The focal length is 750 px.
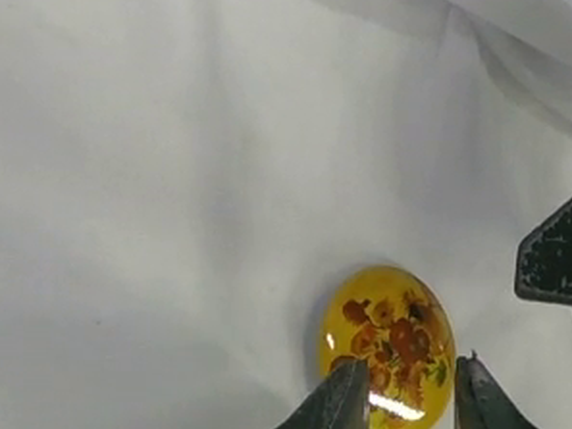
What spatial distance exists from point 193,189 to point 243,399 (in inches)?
1.80

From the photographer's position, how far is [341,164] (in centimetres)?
18.5

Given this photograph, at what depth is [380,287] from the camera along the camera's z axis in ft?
0.58

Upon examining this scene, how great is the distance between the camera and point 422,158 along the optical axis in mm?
196

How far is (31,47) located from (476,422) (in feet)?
0.36

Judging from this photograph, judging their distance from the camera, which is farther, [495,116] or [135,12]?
[495,116]

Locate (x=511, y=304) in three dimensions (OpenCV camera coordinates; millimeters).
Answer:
(62, 25, 200)

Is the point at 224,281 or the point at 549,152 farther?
the point at 549,152

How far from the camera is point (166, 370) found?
154 millimetres

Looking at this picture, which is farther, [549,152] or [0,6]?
[549,152]

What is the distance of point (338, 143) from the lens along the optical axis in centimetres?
18.6

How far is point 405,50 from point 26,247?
0.11 metres

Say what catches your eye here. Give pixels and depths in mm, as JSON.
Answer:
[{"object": "brooch", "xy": [388, 326], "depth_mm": 175}]

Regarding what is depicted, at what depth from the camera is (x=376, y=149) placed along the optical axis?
191mm

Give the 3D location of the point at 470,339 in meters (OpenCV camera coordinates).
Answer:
(0.048, 0.033, 0.191)

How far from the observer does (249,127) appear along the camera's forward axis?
17.5cm

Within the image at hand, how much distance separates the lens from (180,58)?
17.1cm
